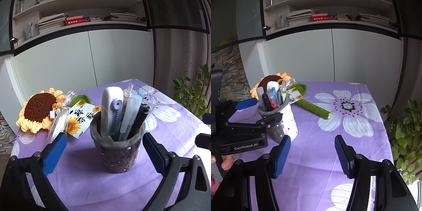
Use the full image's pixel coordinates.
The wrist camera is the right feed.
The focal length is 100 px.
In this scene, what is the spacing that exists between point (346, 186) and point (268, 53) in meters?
0.88

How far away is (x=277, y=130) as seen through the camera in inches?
7.69

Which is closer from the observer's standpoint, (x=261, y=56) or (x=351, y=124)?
(x=351, y=124)

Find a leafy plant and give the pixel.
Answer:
(414, 129)

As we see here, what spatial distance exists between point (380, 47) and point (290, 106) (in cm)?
67.1

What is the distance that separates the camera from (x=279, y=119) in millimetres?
169

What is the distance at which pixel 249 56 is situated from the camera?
0.62 m

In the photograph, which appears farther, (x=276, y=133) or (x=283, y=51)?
(x=283, y=51)

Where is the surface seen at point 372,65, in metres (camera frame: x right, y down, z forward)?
(0.394, -0.280, 0.582)

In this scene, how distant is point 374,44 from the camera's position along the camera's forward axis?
1.603 feet

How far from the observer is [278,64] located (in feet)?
2.32

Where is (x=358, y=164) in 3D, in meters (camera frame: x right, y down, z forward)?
(0.034, 0.047, 0.066)

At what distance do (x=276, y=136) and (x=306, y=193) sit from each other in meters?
0.14

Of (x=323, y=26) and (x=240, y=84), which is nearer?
(x=323, y=26)

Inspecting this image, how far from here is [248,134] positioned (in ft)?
0.34

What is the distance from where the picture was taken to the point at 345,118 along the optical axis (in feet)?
0.92

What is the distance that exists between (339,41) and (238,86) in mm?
1191

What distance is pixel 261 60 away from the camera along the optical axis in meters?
0.64
